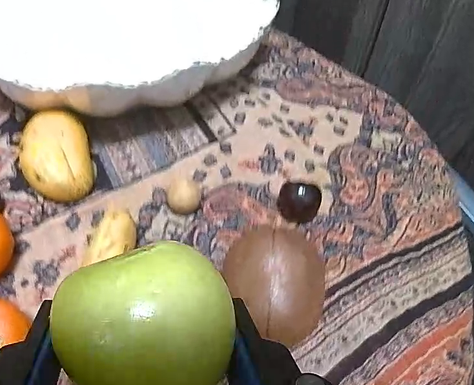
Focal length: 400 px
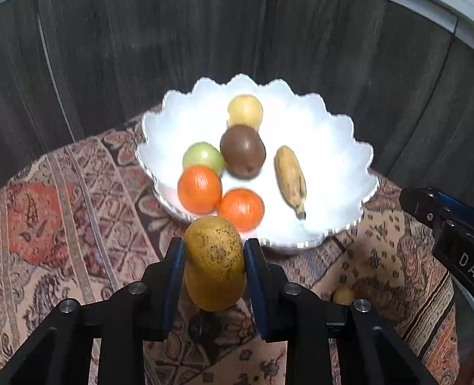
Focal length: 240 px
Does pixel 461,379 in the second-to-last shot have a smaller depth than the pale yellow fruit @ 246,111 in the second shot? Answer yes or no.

Yes.

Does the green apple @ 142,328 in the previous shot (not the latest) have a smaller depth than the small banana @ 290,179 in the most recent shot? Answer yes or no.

Yes.

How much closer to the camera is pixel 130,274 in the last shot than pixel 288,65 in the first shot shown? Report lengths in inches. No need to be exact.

6 in.

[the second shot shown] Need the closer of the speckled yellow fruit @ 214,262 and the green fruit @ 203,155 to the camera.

The speckled yellow fruit.

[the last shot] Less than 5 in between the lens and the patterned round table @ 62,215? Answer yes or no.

No.

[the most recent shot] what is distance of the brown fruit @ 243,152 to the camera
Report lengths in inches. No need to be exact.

Approx. 10 in.

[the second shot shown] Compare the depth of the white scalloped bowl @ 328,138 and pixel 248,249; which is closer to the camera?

Pixel 248,249.

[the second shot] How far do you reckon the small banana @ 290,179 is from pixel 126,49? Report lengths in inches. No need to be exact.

Approx. 13 in.

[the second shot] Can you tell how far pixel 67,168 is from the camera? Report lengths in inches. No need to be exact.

Approx. 11 in.

